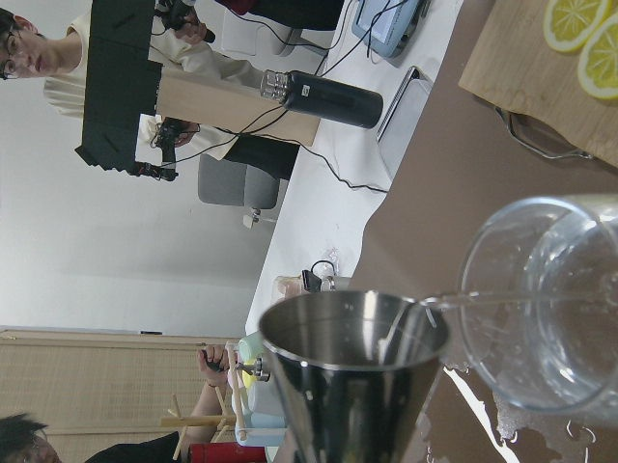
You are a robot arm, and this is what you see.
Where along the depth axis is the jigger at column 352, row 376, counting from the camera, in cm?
16.9 cm.
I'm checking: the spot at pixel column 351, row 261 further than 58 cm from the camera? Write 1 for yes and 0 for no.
1
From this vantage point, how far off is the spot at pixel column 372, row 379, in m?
0.170 m.
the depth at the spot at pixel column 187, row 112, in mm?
1061 mm.
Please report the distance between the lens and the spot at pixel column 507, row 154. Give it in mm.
404 mm.
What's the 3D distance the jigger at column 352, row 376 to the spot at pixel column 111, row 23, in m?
0.995 m.
